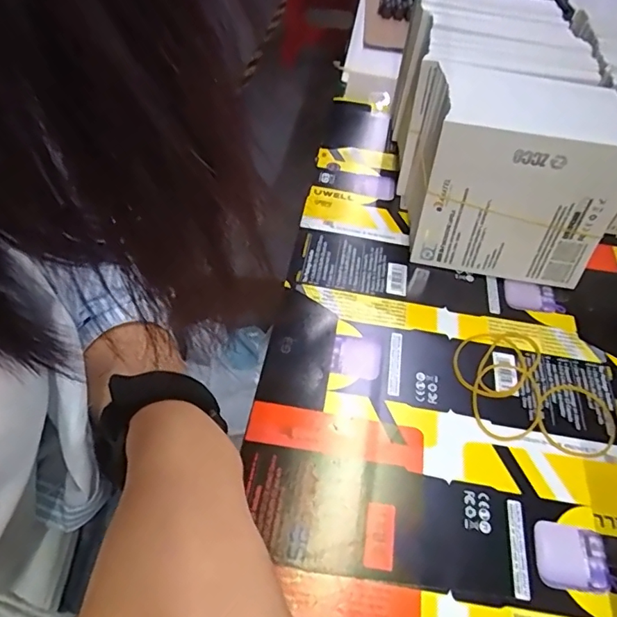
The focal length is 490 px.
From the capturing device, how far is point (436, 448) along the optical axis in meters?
0.278

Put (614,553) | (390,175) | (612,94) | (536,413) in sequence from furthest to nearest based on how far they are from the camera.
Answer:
(390,175) > (612,94) > (536,413) > (614,553)

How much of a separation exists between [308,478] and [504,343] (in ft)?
0.527

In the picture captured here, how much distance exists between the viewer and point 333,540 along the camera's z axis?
24.8cm

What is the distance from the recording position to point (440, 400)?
0.976ft

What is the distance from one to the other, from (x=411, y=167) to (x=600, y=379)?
20.7 cm

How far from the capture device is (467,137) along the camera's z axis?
29.6 centimetres

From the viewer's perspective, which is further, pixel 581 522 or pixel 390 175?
pixel 390 175

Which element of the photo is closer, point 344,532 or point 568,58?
point 344,532

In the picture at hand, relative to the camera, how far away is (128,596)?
147 millimetres

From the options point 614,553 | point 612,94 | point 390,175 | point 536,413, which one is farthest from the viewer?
point 390,175

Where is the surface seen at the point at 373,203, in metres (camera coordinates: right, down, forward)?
(0.055, -0.088, 0.412)

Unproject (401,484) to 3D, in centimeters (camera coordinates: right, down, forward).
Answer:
(5.0, 9.5, 26.7)

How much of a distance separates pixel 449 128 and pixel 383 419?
17.8cm

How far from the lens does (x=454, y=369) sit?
1.023 ft

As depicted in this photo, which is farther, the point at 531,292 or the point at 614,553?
the point at 531,292

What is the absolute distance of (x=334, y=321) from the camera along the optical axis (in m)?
0.332

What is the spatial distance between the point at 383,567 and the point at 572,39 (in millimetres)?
402

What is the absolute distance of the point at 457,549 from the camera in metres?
0.249

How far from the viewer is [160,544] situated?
0.511 ft

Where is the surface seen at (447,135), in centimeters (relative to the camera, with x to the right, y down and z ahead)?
(8.5, -10.6, 29.6)

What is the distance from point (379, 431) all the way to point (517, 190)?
0.177 meters

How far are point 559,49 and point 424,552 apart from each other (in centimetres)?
36.1
